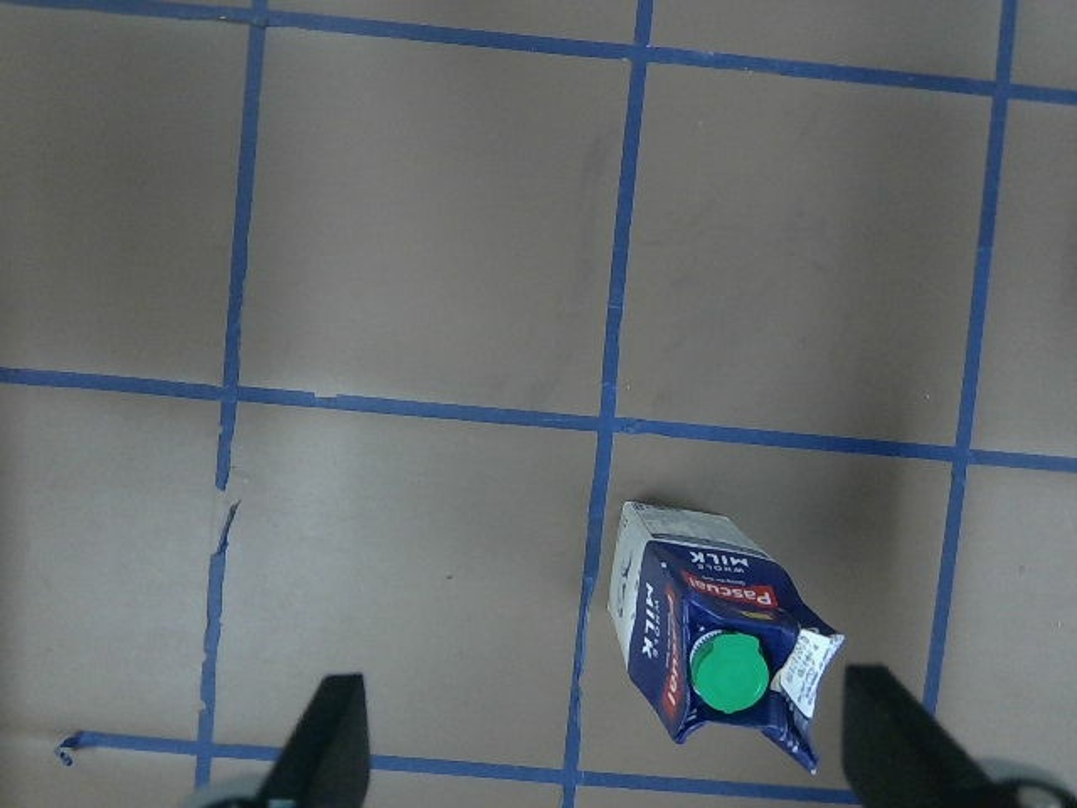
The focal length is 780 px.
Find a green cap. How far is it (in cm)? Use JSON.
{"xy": [731, 677], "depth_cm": 32.5}
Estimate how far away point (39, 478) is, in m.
0.51
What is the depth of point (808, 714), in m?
0.32
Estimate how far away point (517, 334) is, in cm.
50.8
